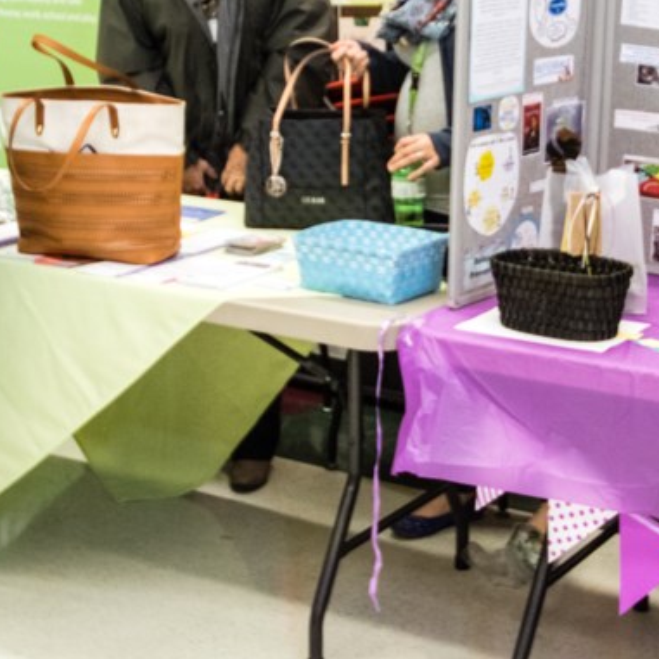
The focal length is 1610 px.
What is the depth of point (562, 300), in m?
2.568
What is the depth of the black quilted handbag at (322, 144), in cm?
312.3
